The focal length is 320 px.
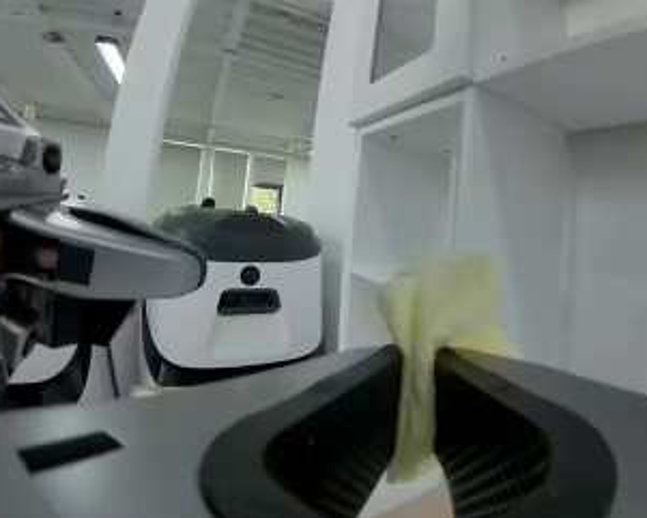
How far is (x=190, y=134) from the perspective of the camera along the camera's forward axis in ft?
14.929

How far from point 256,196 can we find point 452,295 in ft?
17.920

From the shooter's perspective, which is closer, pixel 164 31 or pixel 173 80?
pixel 164 31

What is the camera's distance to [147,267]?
0.553 feet

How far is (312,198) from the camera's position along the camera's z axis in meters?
1.573

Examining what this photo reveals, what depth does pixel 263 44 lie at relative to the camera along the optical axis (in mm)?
2483

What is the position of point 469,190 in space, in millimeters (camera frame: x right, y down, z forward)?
(152, -70, 311)

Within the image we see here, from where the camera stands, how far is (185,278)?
18.3 centimetres

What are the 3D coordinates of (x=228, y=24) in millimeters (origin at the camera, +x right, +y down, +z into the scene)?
(-830, -1723, 2153)

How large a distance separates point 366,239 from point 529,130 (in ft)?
1.085

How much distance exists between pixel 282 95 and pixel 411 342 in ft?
13.234

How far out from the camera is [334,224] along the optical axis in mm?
1310

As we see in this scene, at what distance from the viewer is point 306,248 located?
39.14 inches

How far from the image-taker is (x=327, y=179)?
140.6 cm

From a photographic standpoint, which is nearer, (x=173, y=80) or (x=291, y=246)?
(x=291, y=246)

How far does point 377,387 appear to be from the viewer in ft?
0.319

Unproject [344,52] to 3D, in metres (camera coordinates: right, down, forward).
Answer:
(0.055, -0.930, 1.305)

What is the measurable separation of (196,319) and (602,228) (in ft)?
3.005

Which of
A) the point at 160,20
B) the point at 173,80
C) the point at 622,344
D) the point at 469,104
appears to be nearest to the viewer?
the point at 469,104

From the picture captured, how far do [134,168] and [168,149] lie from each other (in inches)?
146.80

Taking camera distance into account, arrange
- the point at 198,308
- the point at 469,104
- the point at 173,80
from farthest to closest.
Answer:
the point at 173,80, the point at 198,308, the point at 469,104

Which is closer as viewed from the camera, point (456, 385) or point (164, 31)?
point (456, 385)

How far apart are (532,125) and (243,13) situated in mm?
2440
